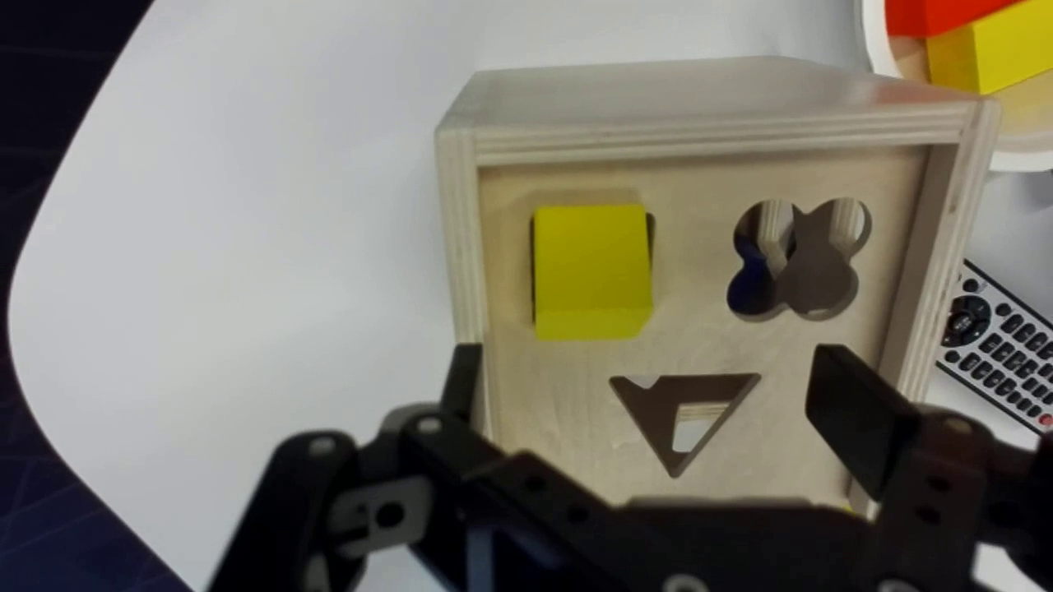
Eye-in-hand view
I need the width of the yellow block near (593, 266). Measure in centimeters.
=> The yellow block near (593, 266): about 3.1 centimeters.
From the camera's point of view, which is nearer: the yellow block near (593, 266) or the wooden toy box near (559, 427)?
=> The nearer one is the yellow block.
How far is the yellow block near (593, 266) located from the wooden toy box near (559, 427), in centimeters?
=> About 6.3 centimeters apart.
